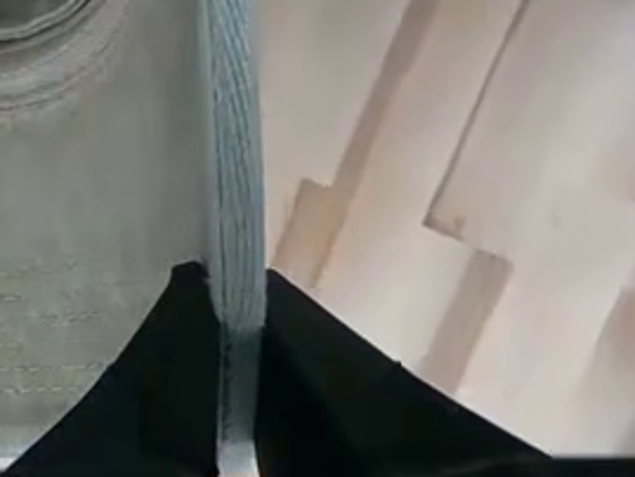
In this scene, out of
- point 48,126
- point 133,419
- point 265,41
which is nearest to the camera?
point 133,419

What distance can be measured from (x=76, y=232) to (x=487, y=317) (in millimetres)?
246

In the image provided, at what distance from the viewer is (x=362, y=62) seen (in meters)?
0.35

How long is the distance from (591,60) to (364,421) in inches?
12.56

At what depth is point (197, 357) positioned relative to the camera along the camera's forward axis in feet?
0.26

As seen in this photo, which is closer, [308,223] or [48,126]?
[48,126]

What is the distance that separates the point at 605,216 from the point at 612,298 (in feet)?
0.12

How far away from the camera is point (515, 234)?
1.188 feet

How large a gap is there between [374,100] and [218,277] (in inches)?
10.64

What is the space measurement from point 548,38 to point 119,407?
1.060ft

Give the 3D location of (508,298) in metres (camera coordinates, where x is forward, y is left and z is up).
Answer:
(0.366, -0.082, -0.026)

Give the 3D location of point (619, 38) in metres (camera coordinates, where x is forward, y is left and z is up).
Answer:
(0.351, -0.126, 0.086)

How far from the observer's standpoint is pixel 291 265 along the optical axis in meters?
0.36

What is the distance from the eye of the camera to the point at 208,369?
0.08 meters

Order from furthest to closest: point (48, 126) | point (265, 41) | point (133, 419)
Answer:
1. point (265, 41)
2. point (48, 126)
3. point (133, 419)

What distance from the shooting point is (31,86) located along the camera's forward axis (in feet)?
0.56

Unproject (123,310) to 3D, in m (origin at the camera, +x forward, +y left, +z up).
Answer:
(0.149, 0.038, -0.014)

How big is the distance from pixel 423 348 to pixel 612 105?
133mm

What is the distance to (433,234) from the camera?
0.36 m

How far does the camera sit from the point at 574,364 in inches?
14.54

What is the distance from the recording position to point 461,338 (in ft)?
1.21

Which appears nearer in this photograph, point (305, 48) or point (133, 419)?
point (133, 419)

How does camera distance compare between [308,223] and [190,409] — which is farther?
[308,223]
